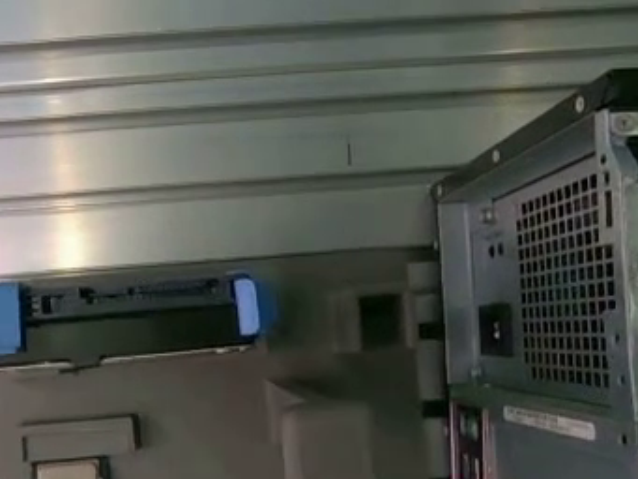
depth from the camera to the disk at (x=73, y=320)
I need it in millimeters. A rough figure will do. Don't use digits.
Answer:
two hundred fourteen millimetres
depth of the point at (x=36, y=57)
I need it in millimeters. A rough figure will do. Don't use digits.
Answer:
three hundred seventy-seven millimetres
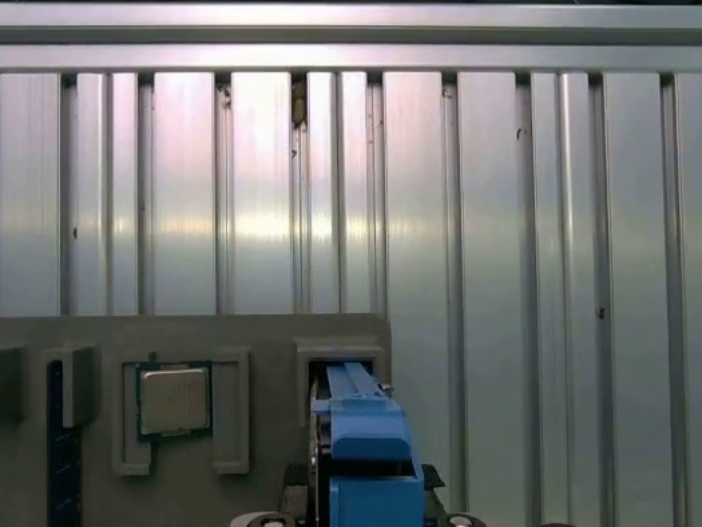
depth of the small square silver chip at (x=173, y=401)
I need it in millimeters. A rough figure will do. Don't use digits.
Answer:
two hundred forty-eight millimetres
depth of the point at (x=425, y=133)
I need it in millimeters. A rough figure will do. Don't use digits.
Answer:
two hundred eighty-six millimetres
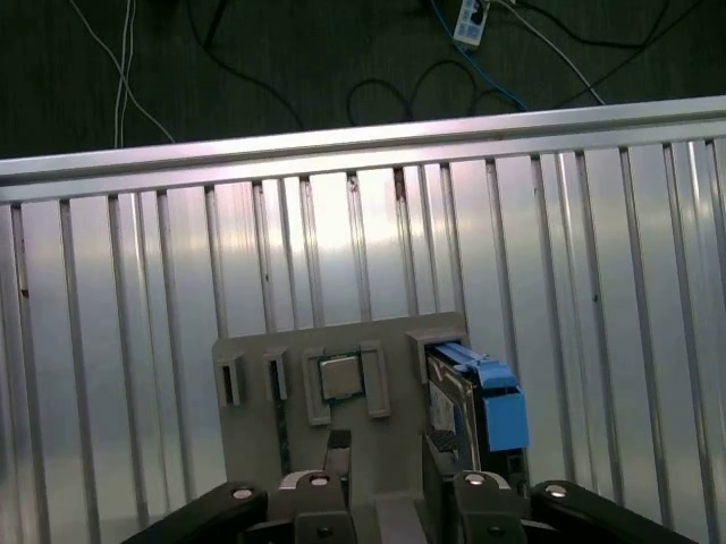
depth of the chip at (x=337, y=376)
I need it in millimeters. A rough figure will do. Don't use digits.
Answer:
three hundred fifty-seven millimetres
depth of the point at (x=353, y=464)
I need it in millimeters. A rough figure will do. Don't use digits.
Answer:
three hundred sixty-five millimetres
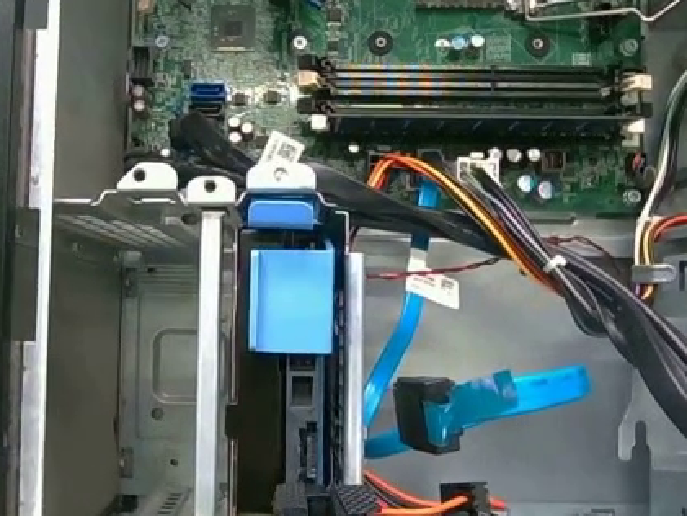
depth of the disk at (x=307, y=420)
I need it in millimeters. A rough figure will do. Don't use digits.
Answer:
one hundred sixty-six millimetres
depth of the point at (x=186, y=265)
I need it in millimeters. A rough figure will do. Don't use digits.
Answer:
three hundred thirteen millimetres
